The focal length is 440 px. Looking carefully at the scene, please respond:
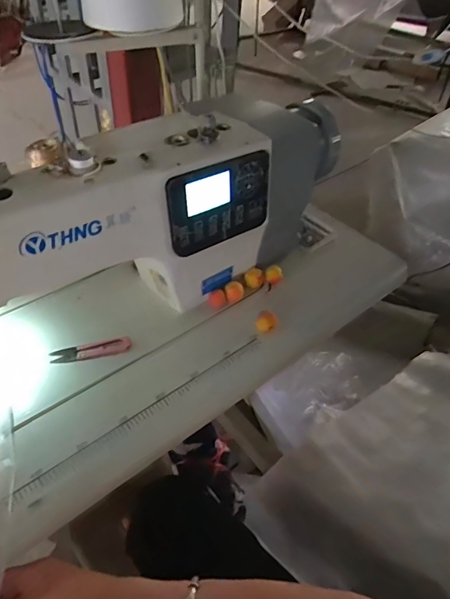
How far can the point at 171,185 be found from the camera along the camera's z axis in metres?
0.474

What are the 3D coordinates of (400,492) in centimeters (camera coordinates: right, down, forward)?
(28.7, 31.7, 72.2)

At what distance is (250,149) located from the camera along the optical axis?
0.510m

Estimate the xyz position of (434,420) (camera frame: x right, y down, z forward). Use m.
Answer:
(0.391, 0.225, 0.822)

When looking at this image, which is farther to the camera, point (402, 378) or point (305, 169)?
point (402, 378)

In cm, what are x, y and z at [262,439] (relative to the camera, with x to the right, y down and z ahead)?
(9.9, 36.9, 115.7)

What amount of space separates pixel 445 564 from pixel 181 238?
60.8cm

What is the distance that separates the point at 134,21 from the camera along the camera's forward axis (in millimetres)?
671

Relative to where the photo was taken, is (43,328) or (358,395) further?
(358,395)

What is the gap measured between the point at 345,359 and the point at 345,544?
1.446 feet

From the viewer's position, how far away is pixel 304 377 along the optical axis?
107.3cm

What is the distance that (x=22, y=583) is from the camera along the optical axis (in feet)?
1.413

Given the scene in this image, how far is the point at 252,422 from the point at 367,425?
431 mm

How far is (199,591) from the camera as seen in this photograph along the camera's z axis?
0.412 metres

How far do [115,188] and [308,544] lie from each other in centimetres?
64.3

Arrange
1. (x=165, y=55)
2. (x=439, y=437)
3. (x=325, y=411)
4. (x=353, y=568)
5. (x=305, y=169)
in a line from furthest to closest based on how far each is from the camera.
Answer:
(x=165, y=55) → (x=325, y=411) → (x=439, y=437) → (x=353, y=568) → (x=305, y=169)

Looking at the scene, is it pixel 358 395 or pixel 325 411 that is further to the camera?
pixel 358 395

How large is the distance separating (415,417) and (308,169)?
520 millimetres

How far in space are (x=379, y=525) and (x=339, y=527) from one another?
2.64 inches

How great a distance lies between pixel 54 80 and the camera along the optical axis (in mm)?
1863

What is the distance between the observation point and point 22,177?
44.1 centimetres

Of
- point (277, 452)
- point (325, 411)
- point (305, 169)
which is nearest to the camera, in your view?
point (305, 169)

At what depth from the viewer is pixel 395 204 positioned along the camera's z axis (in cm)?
169.4
